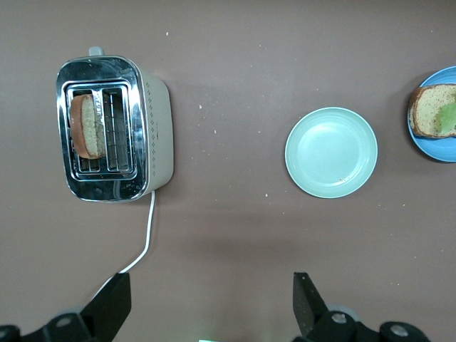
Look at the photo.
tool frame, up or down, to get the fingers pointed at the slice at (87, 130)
Move the gripper up.
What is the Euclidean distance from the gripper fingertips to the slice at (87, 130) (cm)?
That's about 36.8 cm.
